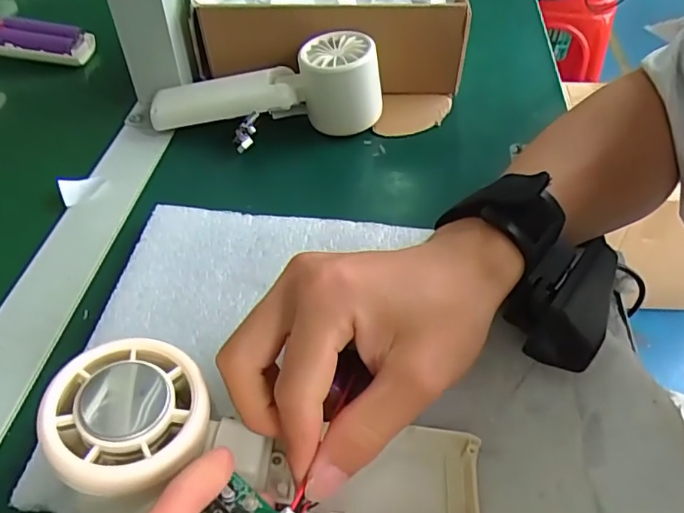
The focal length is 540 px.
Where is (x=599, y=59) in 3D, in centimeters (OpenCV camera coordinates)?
(68.5, -52.5, 142.9)

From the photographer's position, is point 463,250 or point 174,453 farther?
point 463,250

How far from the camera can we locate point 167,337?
27.0 cm

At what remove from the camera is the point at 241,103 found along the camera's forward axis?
1.254ft

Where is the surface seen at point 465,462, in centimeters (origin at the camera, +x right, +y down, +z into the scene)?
(5.1, 8.6, 22.3)

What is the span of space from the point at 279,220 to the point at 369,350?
14.5cm

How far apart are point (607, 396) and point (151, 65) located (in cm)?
36.9

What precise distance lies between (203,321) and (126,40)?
0.778ft

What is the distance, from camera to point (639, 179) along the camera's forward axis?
30.9 centimetres

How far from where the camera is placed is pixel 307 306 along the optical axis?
0.617 ft

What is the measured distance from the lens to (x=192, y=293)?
289 mm

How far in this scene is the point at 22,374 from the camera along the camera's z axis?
0.268m

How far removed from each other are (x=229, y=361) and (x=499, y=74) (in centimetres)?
37.1

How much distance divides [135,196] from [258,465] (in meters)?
0.225

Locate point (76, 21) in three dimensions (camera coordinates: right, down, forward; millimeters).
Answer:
(-318, -281, 642)

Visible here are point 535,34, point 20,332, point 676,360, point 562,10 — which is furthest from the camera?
point 562,10

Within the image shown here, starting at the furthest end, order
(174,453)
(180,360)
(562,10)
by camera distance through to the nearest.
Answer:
(562,10)
(180,360)
(174,453)

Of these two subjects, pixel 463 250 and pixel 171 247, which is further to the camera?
pixel 171 247

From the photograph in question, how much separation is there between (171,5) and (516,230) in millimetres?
289

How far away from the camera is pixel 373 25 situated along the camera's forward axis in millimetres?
397

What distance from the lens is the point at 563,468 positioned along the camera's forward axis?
230 mm

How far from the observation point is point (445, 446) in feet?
0.748

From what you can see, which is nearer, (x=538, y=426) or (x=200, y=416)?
(x=200, y=416)
